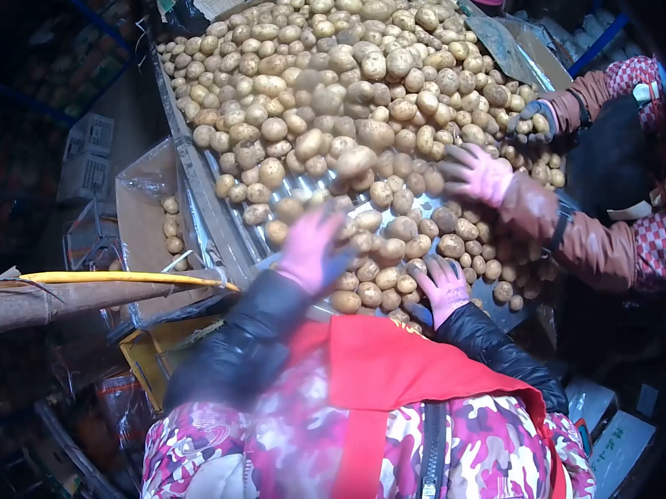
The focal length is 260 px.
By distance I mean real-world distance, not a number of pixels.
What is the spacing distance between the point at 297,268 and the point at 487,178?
0.385m

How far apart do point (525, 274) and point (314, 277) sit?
506 millimetres

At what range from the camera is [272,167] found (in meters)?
0.467

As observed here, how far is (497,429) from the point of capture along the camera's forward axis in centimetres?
12.4

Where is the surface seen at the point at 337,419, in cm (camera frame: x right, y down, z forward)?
(0.5, 11.9, 15.2)

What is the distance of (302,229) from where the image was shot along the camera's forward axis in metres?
0.405

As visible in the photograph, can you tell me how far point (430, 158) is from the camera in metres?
0.484

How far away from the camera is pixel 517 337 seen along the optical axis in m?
0.636

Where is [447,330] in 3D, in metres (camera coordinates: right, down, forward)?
(0.217, 0.151, 0.433)

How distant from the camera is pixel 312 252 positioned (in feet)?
1.261

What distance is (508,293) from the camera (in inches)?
18.72

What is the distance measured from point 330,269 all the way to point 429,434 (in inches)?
11.30

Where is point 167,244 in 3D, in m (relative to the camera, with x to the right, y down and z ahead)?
(-0.520, -0.019, 0.686)

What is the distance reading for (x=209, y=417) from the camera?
0.197 m

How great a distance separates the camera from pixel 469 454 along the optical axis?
0.369 ft

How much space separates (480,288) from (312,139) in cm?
49.0
